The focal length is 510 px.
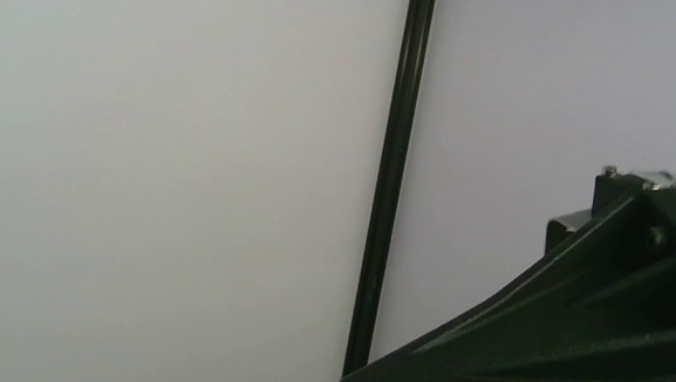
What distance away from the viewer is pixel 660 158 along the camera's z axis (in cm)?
55.6

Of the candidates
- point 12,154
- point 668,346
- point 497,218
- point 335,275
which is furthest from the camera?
point 335,275

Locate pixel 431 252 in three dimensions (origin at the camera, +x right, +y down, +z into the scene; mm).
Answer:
(145, 95, 777)

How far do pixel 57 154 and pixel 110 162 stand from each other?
0.168ft

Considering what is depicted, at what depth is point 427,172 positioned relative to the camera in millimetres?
793

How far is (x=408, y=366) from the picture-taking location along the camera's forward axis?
9.6cm

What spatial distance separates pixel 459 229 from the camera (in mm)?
742

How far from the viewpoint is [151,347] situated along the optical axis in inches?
24.20

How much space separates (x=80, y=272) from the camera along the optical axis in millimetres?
545

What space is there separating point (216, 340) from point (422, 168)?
39.7cm

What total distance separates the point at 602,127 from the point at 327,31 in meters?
0.38

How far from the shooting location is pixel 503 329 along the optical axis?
0.10 m

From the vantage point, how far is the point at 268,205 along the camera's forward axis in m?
0.70

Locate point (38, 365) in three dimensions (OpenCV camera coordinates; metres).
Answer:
(-0.312, 0.182, 0.531)

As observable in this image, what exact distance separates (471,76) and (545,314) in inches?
27.04

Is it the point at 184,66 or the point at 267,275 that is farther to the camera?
the point at 267,275

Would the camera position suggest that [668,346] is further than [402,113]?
No

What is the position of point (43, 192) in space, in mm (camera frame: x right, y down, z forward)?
(-290, 2, 510)

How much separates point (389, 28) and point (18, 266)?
586mm

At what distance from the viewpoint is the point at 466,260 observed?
28.70 inches

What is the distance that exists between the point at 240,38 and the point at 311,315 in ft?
1.37

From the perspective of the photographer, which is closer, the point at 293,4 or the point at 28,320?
the point at 28,320

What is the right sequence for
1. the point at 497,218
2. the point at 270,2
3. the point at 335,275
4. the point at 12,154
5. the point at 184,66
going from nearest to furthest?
the point at 12,154
the point at 184,66
the point at 270,2
the point at 497,218
the point at 335,275
